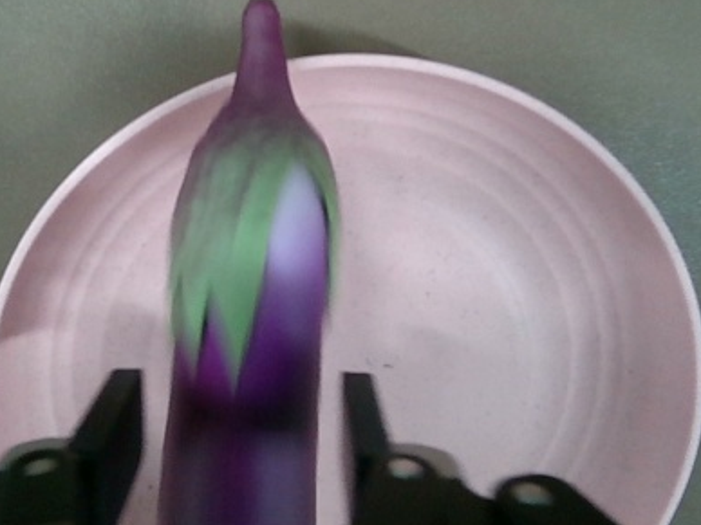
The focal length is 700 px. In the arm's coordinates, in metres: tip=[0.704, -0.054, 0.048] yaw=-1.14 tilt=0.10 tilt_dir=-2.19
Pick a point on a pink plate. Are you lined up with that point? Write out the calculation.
Pink plate: pixel (517, 298)
Spot straight below the gripper: (239, 436)
Offset right in the image ≈ 0.083 m
Offset up in the image ≈ 0.015 m
Image right, in the arm's axes = (cos(yaw), sin(yaw)) = (cos(-1.14), sin(-1.14)) = (0.418, -0.909)
Image up, in the arm's axes = (-sin(yaw), cos(yaw)) = (0.909, 0.418)
Move = offset right × image right + offset up × image up = 0.083 × (0.418, -0.909) + 0.015 × (0.909, 0.418) = (0.048, -0.069) m
New position = tip + move = (0.704, -0.054) + (0.048, -0.069) = (0.752, -0.123) m
Distance to move = √(0.048² + (-0.069)²) = 0.084 m
Lined up (within 0.02 m)? 0.084 ≥ 0.02, so no
